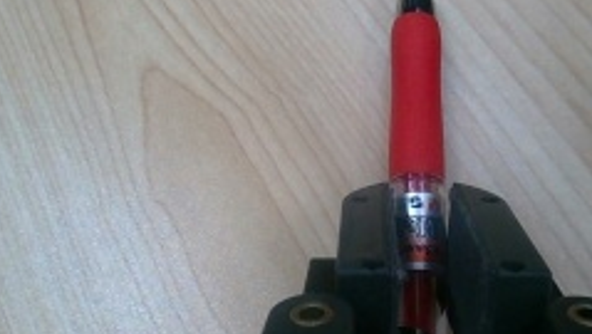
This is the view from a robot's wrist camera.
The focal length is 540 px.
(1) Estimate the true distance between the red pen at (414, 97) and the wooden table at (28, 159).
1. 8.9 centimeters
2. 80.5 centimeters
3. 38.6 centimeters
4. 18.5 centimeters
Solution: 1.
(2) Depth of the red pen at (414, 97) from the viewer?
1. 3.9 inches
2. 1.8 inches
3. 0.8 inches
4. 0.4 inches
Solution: 1.
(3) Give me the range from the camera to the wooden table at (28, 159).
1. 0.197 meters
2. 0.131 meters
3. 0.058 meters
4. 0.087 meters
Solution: 2.
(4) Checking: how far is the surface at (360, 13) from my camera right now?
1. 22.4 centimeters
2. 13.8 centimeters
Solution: 2.
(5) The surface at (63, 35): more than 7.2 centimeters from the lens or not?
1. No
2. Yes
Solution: 2.
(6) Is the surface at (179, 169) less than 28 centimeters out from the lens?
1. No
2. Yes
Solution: 2.
